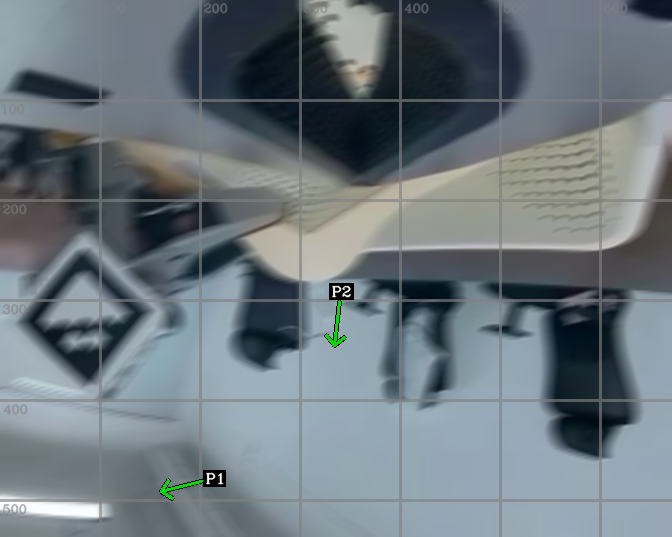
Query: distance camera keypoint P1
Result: 2.72 meters
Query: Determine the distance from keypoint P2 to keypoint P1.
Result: 3.16 meters
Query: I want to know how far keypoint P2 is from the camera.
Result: 2.26 meters
